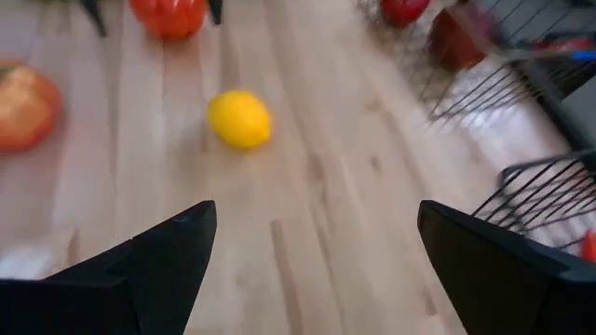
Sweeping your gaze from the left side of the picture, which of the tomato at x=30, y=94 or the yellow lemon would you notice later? The yellow lemon.
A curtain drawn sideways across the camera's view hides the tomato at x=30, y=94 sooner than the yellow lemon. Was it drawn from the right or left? Left.
